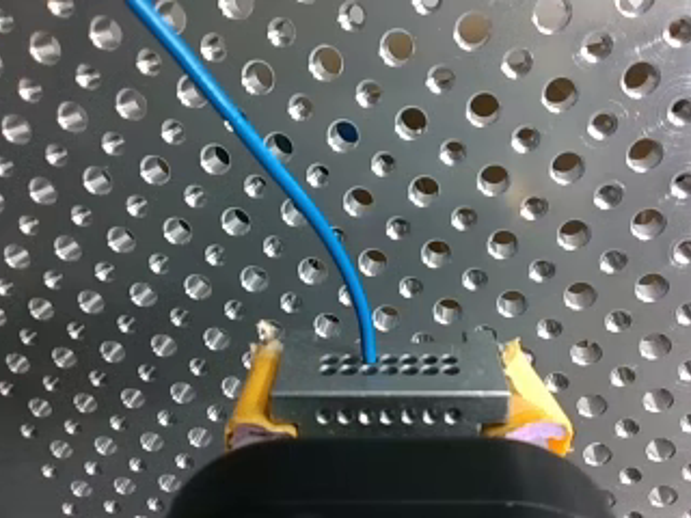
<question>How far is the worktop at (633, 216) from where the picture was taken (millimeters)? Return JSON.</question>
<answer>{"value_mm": 181}</answer>
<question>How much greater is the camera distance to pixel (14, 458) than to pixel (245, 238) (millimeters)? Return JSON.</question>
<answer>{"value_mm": 61}</answer>
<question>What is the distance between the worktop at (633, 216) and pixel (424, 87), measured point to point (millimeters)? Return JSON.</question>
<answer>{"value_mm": 70}</answer>
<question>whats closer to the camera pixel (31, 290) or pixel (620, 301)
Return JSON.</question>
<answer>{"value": "pixel (620, 301)"}</answer>
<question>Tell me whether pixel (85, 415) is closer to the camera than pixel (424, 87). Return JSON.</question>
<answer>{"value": false}</answer>
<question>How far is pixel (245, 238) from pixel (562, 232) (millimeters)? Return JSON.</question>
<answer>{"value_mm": 98}</answer>
